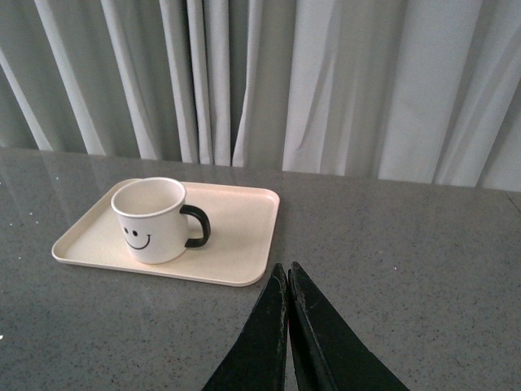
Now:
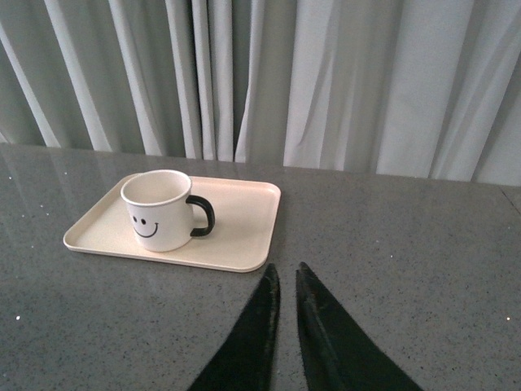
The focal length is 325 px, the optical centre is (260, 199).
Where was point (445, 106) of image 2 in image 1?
[451, 110]
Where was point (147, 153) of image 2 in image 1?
[142, 157]
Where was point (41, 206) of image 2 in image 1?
[31, 214]
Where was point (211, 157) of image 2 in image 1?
[207, 161]
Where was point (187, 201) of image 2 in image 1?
[181, 211]
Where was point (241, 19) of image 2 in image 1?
[238, 20]
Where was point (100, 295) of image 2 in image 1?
[89, 311]
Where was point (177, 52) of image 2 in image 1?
[172, 53]
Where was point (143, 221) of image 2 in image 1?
[135, 233]
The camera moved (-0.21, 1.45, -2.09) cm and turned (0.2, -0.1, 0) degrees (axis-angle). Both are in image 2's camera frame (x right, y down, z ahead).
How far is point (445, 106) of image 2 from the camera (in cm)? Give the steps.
Same point in image 1: (451, 110)
Lens distortion: small
Corrected for the turn = (451, 110) rotated by (-0.2, 0.1, 0) degrees = (452, 111)
Disparity in x = 452 - 445 = 7 px, too small to triangulate
Depth ≈ 54.2 cm
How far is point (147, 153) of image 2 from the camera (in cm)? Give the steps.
Same point in image 1: (142, 157)
Lens distortion: small
Corrected for the turn = (142, 157) rotated by (-0.2, 0.1, 0) degrees = (143, 158)
Disparity in y = 158 - 153 = 5 px, too small to triangulate
Depth ≈ 74.8 cm
